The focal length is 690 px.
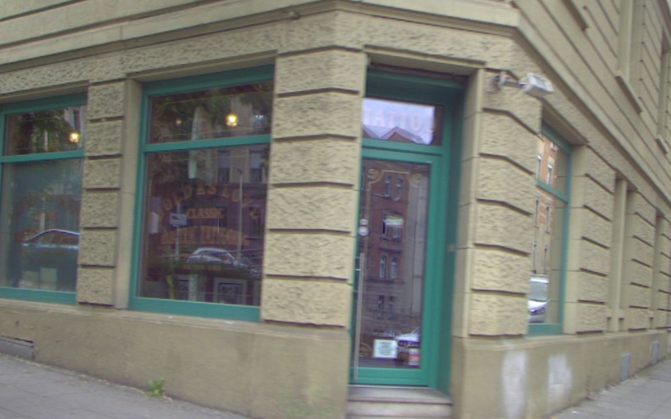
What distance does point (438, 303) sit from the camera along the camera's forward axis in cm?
652

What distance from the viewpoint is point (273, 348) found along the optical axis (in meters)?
5.80

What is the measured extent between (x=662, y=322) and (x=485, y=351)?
10138 millimetres

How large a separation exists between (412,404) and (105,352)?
318cm

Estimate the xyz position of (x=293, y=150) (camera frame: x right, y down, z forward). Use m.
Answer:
(-0.35, -0.48, 6.02)

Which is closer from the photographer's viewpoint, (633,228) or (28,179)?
(633,228)

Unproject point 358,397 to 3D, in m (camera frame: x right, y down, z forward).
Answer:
(0.20, 1.56, 5.82)

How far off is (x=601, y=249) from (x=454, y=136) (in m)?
3.71

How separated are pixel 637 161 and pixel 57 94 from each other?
8530mm

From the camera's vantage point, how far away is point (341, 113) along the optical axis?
586cm

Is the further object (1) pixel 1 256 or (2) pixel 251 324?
(1) pixel 1 256

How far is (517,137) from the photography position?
20.6ft

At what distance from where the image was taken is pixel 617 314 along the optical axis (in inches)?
411

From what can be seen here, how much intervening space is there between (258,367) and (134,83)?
3242 millimetres

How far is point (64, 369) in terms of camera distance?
7264 mm

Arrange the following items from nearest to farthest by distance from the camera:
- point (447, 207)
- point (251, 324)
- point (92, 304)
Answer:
1. point (251, 324)
2. point (447, 207)
3. point (92, 304)

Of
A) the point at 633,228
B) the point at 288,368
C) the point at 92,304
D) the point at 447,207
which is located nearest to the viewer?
the point at 288,368

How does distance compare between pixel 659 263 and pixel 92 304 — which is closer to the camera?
pixel 92 304

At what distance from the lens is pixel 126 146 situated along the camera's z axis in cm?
724

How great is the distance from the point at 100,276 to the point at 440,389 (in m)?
3.64

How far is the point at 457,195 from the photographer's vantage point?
6.49 metres

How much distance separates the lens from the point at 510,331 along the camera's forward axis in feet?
20.3

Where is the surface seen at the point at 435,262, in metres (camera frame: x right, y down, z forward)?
(0.96, 0.49, 6.57)
